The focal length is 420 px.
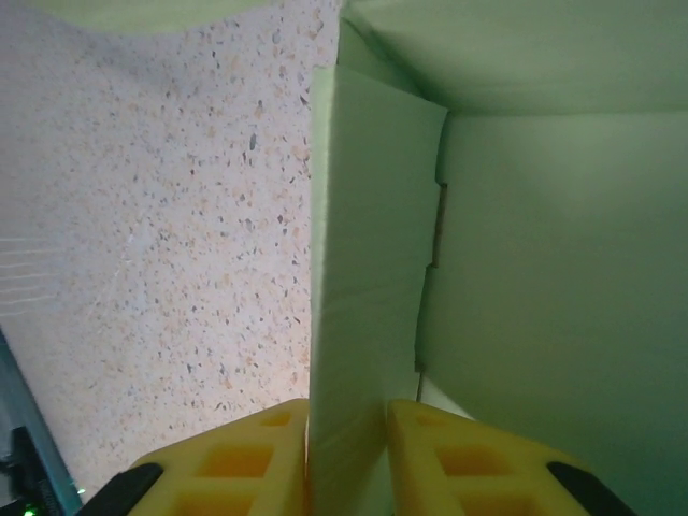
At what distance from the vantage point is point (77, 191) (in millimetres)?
262

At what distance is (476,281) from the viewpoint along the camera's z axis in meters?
0.093

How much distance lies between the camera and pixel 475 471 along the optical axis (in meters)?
0.070

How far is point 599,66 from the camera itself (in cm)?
6.7

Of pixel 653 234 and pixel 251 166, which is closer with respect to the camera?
pixel 653 234

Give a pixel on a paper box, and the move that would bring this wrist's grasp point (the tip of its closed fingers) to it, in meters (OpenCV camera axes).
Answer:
(349, 269), offset (-0.001, -0.033, -0.020)

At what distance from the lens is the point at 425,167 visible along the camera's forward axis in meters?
0.088

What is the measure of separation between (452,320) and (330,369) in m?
0.038

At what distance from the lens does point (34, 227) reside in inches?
13.15

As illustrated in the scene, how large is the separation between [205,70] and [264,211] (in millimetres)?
64

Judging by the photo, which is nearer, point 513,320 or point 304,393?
point 513,320

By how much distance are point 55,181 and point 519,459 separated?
33.5 cm

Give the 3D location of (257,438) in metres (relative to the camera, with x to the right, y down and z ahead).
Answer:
(-0.015, 0.030, 0.072)

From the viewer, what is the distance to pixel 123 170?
21.5 centimetres

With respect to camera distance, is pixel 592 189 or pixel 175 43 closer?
pixel 592 189

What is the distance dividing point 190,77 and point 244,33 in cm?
3.7

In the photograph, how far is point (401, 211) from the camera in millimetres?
83

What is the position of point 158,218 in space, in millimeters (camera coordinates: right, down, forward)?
(-87, -20, 194)
